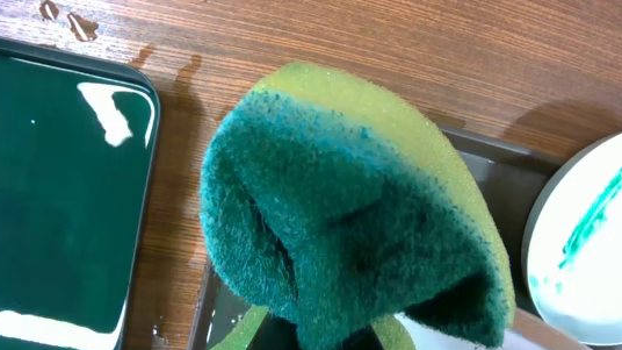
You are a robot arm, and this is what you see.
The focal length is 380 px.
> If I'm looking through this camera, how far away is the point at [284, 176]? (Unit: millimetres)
66
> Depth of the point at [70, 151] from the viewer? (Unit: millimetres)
248
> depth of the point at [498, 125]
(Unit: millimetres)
292
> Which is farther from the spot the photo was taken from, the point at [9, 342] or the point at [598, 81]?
point at [598, 81]
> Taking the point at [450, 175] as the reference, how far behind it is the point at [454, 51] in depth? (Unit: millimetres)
211
